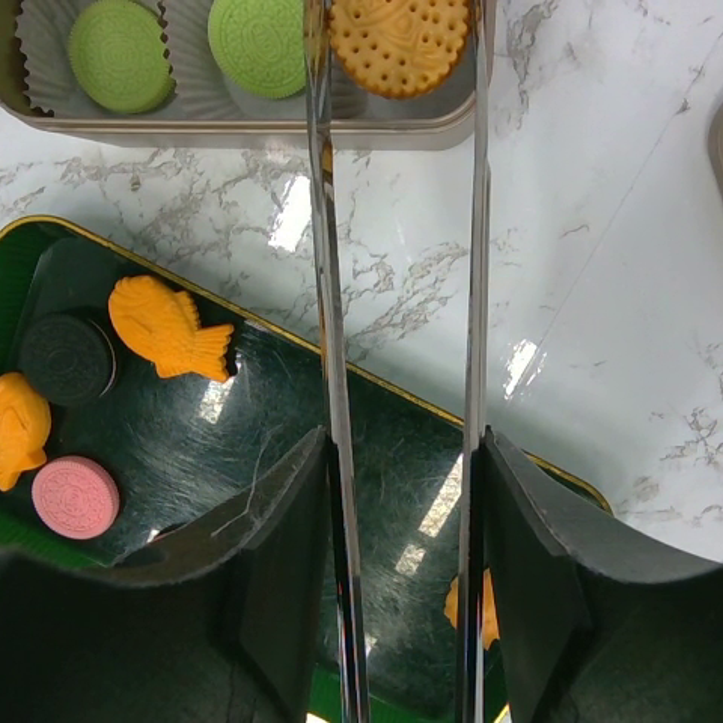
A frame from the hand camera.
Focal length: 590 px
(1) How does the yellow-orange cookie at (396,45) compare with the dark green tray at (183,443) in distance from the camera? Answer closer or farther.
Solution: closer
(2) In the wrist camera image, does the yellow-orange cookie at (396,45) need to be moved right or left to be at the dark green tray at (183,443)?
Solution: left
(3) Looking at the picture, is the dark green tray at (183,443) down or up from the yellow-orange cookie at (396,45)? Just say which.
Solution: down
